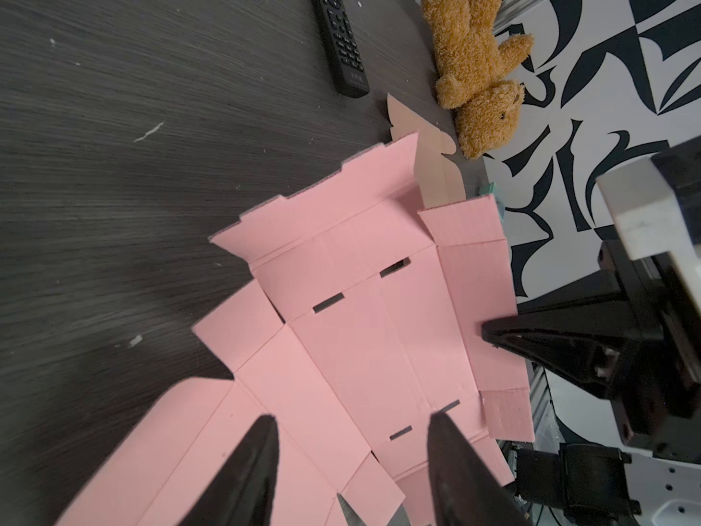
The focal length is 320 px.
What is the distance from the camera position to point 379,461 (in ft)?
0.887

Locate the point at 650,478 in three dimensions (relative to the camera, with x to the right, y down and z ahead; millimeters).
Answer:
(338, 227, 372)

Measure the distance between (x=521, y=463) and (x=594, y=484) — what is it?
0.089 metres

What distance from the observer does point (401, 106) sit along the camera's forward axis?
445 millimetres

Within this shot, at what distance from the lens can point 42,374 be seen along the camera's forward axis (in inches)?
5.75

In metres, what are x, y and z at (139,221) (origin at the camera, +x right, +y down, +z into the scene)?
(-0.121, -0.023, 0.184)

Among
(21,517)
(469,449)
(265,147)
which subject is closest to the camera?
(469,449)

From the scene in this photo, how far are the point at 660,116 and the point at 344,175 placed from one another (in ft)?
2.389

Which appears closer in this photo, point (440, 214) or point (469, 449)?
point (469, 449)

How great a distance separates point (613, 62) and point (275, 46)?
67.5cm

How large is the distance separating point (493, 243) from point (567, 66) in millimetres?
695

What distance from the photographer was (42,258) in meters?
0.151

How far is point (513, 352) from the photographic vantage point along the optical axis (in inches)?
8.71

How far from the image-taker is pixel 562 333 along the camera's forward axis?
7.54 inches

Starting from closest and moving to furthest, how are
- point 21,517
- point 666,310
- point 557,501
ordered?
point 21,517 < point 666,310 < point 557,501

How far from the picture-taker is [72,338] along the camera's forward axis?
0.155 meters

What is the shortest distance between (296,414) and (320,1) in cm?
36.6

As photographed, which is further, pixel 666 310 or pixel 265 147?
pixel 265 147

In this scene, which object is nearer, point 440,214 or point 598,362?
point 440,214

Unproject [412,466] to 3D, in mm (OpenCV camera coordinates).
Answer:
(53, 160, 280)

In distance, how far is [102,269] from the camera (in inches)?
6.61

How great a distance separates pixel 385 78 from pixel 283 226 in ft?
1.164

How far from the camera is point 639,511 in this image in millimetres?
373
